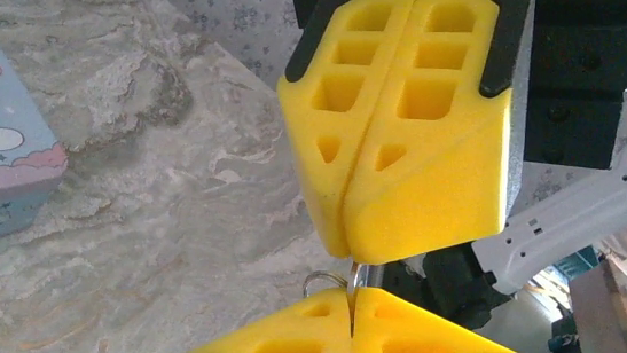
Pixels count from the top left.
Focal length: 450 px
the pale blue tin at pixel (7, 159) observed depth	28 cm
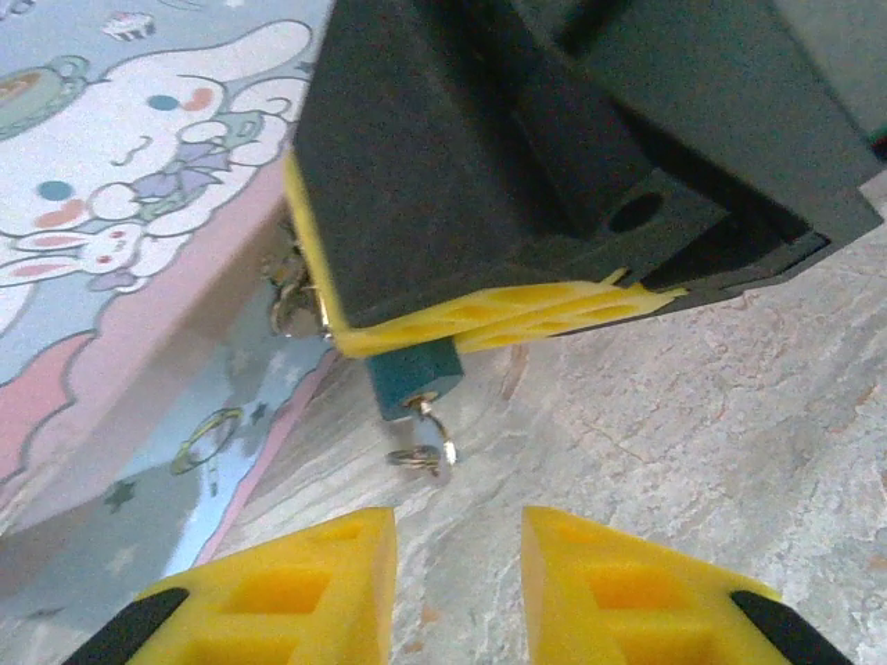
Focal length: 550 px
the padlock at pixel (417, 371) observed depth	10 cm
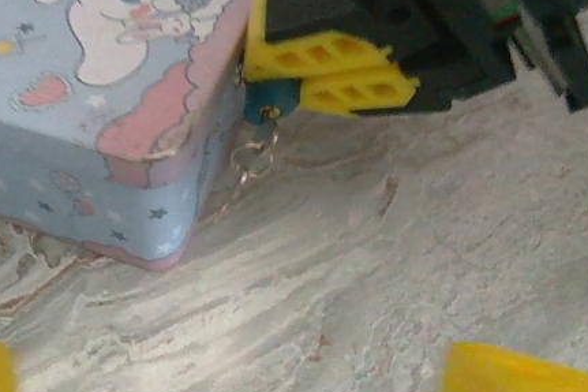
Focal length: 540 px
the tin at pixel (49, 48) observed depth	18 cm
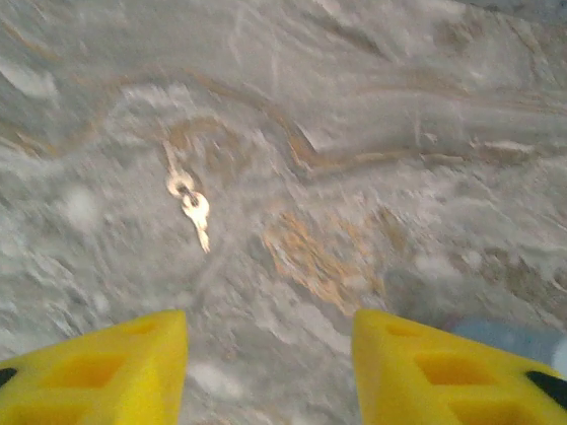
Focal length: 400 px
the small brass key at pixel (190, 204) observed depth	21 cm
